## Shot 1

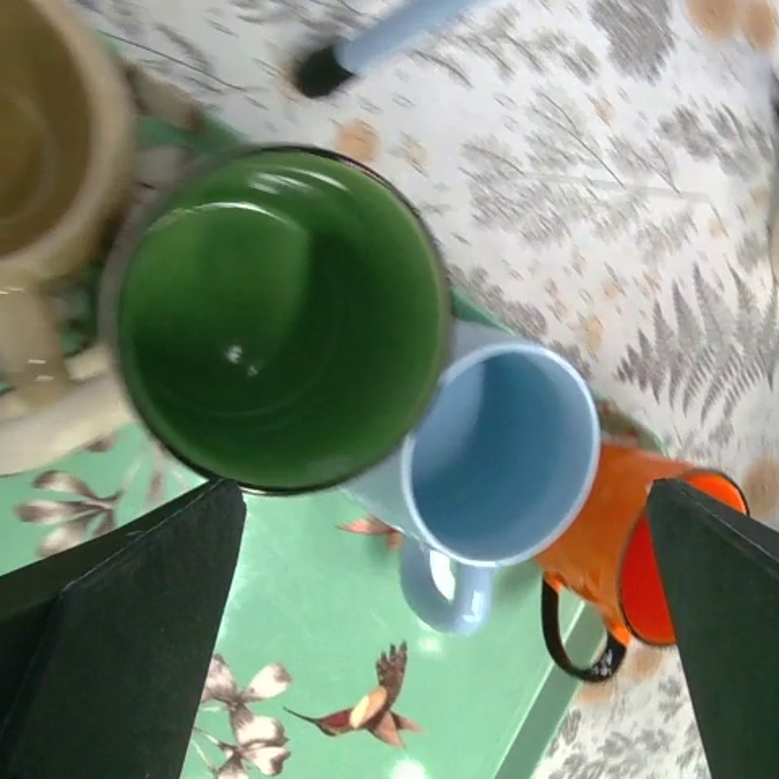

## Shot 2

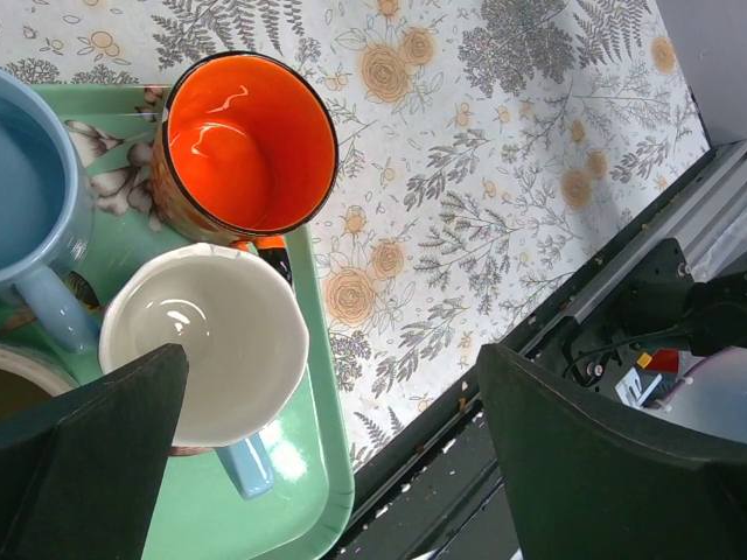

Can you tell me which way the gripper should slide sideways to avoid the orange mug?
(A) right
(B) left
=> (A)
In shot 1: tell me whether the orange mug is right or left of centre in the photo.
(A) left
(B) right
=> (B)
